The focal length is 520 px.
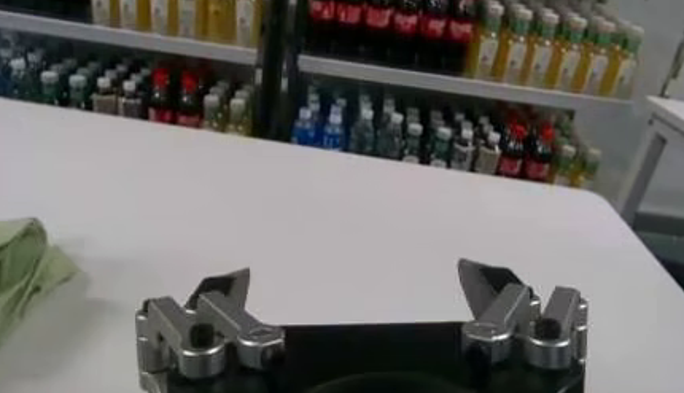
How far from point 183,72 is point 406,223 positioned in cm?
108.4

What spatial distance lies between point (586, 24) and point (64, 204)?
1267mm

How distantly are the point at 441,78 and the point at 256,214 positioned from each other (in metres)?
0.934

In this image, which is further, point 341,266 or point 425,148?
point 425,148

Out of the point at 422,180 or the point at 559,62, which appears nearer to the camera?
the point at 422,180

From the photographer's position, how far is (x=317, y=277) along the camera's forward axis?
447mm

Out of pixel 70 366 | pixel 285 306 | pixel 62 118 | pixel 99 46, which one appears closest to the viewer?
pixel 70 366

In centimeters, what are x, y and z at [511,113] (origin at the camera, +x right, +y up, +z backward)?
(50.1, 24.5, -152.3)

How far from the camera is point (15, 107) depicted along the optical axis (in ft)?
2.086

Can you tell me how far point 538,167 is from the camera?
4.717 ft

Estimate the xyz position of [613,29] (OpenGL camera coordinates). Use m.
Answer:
(0.688, 0.423, -1.284)

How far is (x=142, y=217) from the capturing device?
1.575ft

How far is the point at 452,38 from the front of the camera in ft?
4.303

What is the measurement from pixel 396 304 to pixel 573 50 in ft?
3.704

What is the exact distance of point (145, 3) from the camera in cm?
128.0

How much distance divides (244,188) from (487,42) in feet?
3.182

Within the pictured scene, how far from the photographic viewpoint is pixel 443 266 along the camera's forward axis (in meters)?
0.489

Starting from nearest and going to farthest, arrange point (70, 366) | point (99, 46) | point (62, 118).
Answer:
point (70, 366) < point (62, 118) < point (99, 46)

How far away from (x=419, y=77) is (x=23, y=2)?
3.354ft

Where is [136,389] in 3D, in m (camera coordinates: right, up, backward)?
(-0.126, -0.117, -0.327)

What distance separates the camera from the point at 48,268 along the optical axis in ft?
1.316

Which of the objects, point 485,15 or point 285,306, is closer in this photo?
point 285,306

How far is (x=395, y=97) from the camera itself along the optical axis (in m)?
1.585
